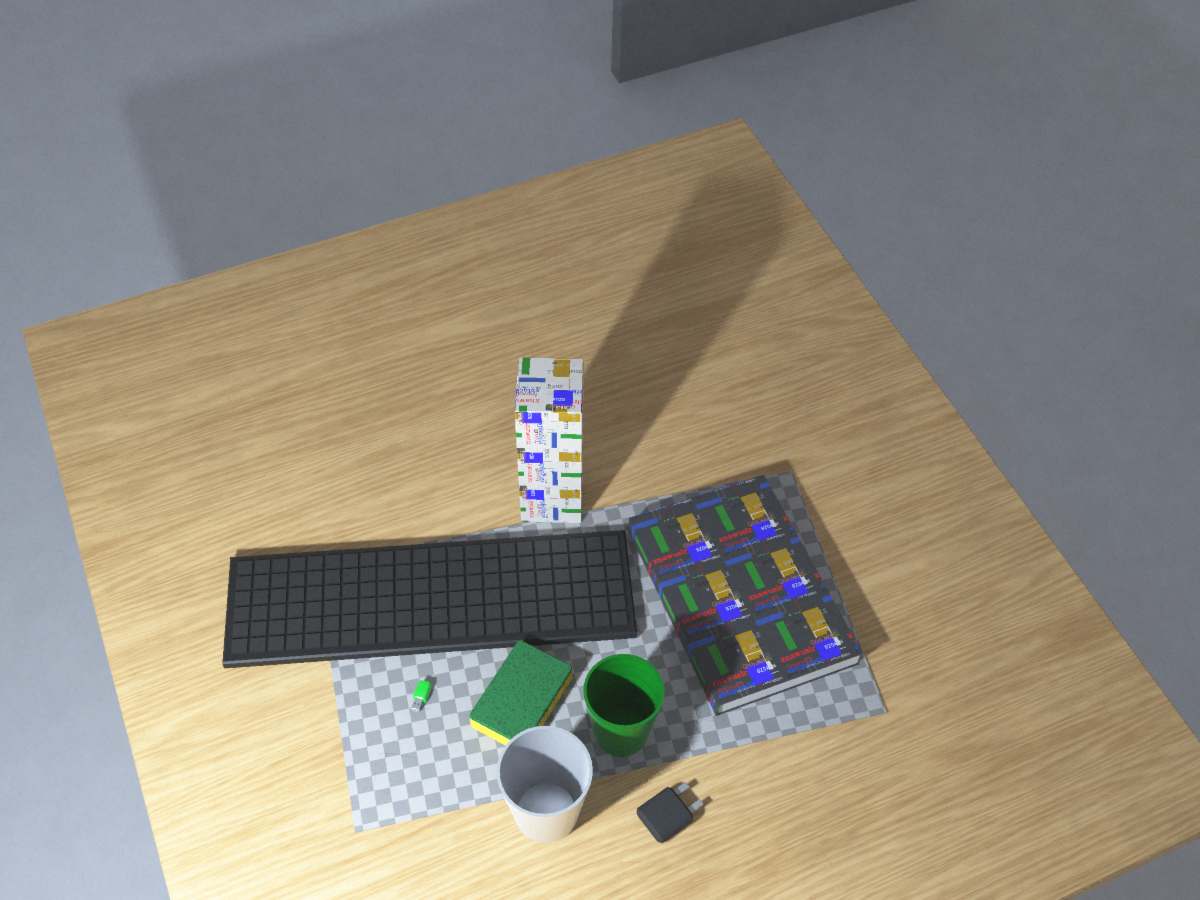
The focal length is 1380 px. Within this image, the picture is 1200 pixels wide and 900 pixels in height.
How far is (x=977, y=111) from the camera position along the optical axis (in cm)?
296.8

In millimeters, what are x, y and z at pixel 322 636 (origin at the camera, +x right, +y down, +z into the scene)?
(-292, 196, 1454)

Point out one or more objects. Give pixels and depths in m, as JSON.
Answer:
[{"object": "charger", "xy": [667, 813], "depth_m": 1.347}, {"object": "keyboard", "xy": [427, 598], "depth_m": 1.479}]

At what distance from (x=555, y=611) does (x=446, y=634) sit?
0.118 meters

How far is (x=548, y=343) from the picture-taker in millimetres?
1712

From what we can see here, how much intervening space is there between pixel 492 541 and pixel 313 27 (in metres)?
1.960

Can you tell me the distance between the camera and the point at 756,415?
165.2 cm

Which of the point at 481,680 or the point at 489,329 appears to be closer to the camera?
the point at 481,680

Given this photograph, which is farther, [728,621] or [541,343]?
[541,343]

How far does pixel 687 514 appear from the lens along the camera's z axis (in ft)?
5.043

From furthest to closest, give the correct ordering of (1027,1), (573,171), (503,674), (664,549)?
(1027,1), (573,171), (664,549), (503,674)

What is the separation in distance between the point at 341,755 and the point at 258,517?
0.310 metres

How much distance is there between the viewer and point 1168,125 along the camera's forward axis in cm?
295.1

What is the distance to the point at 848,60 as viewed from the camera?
3059 mm

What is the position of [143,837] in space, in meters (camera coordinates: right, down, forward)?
(-0.667, 0.566, 2.019)

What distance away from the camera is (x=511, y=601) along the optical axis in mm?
1480

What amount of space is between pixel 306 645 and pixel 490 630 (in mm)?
192

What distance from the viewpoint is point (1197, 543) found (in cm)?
234.1
